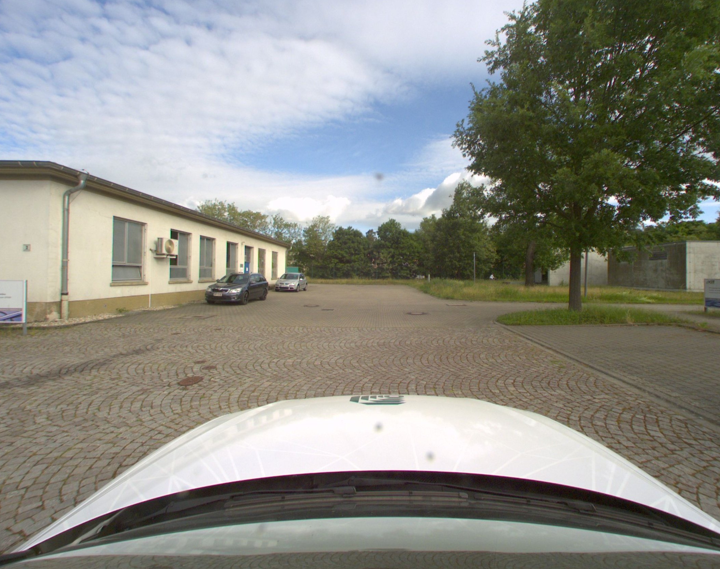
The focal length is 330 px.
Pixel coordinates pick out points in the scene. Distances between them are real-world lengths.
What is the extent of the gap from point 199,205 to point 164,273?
49069 mm

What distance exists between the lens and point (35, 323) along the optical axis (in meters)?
8.98

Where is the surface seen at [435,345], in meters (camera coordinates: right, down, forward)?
(1.55, 1.23, 6.76)

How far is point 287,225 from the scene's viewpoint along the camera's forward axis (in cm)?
5875

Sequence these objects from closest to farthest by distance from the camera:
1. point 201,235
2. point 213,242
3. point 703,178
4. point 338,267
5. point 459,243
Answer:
point 703,178, point 201,235, point 213,242, point 459,243, point 338,267

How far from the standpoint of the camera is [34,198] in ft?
30.5

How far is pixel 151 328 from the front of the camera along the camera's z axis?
8.80m

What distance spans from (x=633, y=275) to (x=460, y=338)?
104 ft

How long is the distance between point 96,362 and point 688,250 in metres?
34.8

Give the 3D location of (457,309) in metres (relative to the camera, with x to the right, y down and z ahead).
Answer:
(4.25, 1.03, 14.25)

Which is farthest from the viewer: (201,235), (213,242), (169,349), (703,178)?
(213,242)

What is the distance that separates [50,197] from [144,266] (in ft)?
13.5

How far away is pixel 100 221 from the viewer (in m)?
10.9

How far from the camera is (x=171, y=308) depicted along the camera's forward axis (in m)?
13.4

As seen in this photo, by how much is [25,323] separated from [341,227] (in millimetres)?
54263

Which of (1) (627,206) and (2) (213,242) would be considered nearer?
(1) (627,206)

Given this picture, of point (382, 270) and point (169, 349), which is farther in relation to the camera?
point (382, 270)

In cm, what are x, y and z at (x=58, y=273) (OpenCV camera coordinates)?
(-844, -33, 961)

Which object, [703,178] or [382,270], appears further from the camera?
[382,270]

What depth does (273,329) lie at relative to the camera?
8.75m

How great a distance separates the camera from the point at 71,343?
709 cm

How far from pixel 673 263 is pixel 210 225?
33842mm

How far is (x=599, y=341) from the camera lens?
22.6 feet
